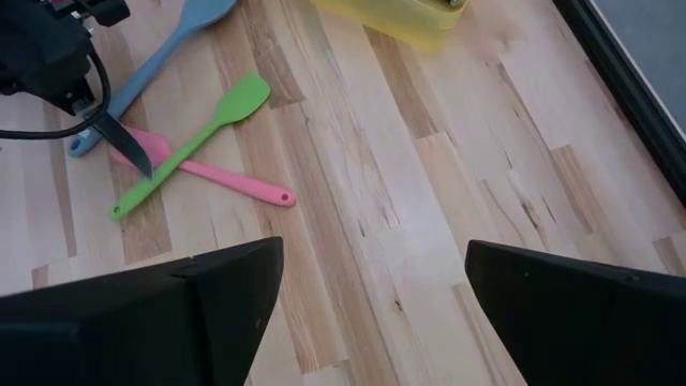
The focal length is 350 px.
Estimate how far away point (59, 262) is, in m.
0.33
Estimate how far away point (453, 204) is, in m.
0.35
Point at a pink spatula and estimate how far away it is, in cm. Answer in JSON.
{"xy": [270, 193], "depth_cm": 34.2}
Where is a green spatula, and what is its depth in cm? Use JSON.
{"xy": [241, 101], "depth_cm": 37.4}
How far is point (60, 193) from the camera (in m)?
0.35
